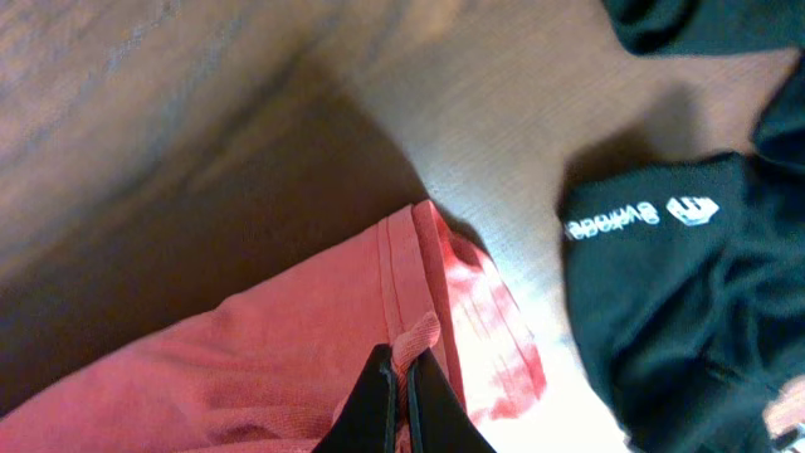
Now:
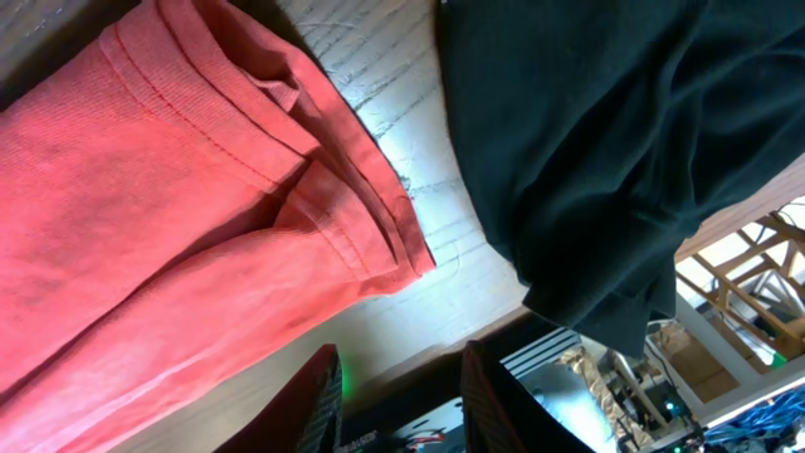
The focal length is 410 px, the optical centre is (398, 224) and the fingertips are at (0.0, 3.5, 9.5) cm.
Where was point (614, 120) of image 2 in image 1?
[683, 304]
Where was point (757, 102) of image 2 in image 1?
[798, 294]
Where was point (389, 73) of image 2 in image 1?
[533, 272]
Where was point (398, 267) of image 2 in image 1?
[526, 397]
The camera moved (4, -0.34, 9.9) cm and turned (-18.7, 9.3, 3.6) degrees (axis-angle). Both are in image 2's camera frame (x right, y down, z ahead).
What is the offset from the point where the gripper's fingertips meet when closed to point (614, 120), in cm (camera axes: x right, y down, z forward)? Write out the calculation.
Match in image 1: (683, 304)
Lens distortion: small, but there's too little parallax to triangulate reliably
Depth ≈ 15.6 cm
Right of the camera = (x - centre x) * depth / focal length = (614 - 398) * 15.6 / 410 = 8.2 cm
Down from the camera = (y - centre y) * depth / focal length = (120 - 224) * 15.6 / 410 = -4.0 cm
From the fingertips = (right, down, depth) - fingertips = (8.2, -4.0, 15.6) - (0.0, 3.5, 9.5) = (8.2, -7.5, 6.1) cm
Would the fingertips close on that exact spot? no
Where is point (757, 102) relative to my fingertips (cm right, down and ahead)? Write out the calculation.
Match in image 1: (798, 294)
Lens distortion: small
With the camera's turn undone = (798, 294) rotated by (18.7, -9.3, -3.6) degrees = (686, 138)
Shift in x = 686 - 757 = -71 px
Pixels from centre = 686 - 398 = 288 px
Depth = (focal length * move right - pixels from centre * move ahead) / shift = (410 * 4 - 288 * 9.9) / (-71) = (1640 - 2851.2) / (-71) = -1211.2 / (-71) = 17.1 cm
Right of the camera ≈ 15.2 cm
Down from the camera ≈ -5.1 cm
From the fingertips = (right, down, depth) - fingertips = (15.2, -5.1, 17.1) - (0.0, 3.5, 9.5) = (15.2, -8.6, 7.6) cm
Would the fingertips close on that exact spot? no
